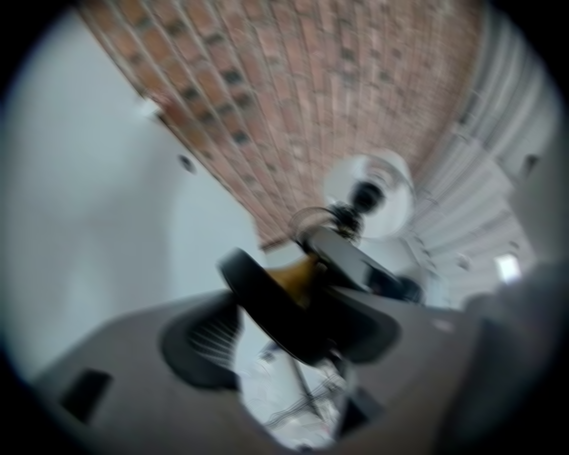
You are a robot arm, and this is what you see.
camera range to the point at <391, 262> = 76.4 inches
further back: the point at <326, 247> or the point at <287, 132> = the point at <287, 132>
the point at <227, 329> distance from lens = 2.6 inches
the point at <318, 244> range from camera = 4.7 inches
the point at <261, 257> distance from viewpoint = 25.7 inches
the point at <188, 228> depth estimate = 10.6 inches
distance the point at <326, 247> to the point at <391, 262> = 104.6 inches
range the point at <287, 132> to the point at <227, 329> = 21.2 inches
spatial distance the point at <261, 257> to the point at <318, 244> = 22.5 inches
